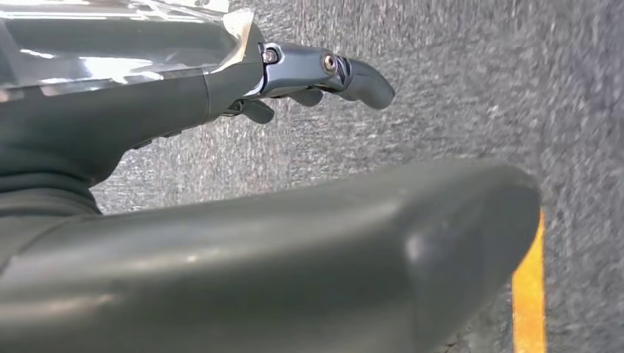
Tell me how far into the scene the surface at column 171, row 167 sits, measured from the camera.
768 millimeters
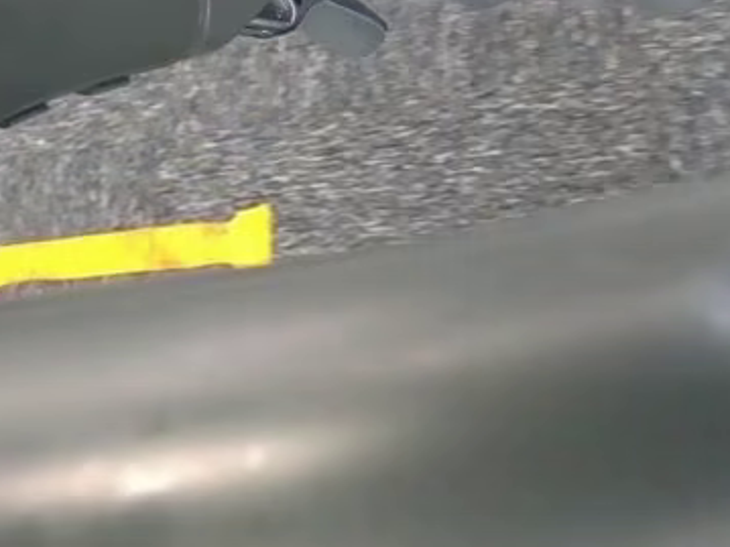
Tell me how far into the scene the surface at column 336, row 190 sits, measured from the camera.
656 millimeters
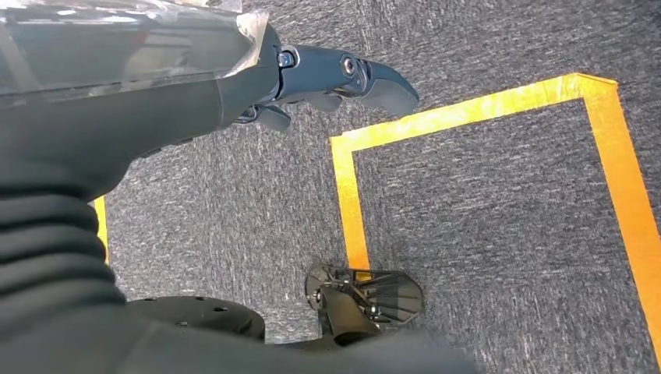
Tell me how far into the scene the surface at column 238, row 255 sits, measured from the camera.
640 millimeters
